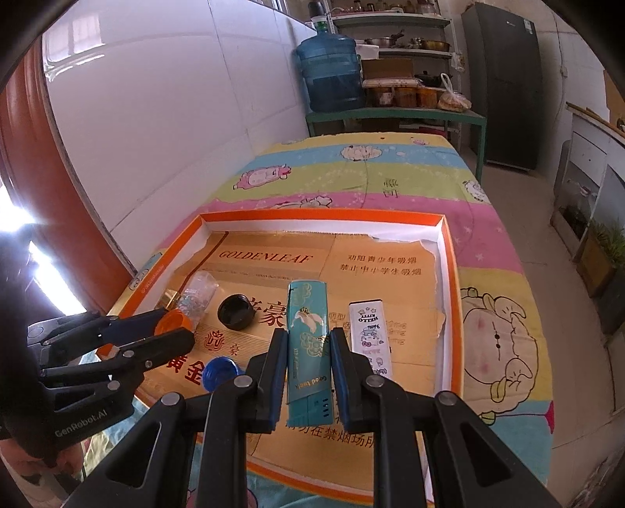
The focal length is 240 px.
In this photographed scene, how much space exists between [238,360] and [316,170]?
1.157ft

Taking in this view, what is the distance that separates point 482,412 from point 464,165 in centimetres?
41.8

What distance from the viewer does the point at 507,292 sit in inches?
6.40

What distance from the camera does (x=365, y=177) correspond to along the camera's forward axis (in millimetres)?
354

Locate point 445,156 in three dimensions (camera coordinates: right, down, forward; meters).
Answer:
(0.273, -0.236, 0.385)

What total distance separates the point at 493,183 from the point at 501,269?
167.0 cm

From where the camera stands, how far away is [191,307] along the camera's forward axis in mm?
198

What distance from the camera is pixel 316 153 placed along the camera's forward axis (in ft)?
1.575

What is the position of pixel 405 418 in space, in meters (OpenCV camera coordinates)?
(0.029, 0.045, 0.060)

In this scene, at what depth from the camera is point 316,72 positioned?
0.784 meters

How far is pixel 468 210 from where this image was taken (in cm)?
25.2

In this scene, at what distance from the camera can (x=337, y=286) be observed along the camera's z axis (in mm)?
204

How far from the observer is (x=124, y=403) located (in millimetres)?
73

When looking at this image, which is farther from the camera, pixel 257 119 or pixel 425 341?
pixel 257 119

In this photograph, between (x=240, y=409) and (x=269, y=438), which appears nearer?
(x=240, y=409)

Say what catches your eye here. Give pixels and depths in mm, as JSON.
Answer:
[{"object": "teal box", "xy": [308, 324], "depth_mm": 123}, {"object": "white Hello Kitty box", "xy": [369, 335], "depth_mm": 153}, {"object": "tray", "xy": [324, 215], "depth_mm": 246}]

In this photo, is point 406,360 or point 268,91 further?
point 268,91

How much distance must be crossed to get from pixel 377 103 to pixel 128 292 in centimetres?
111.8
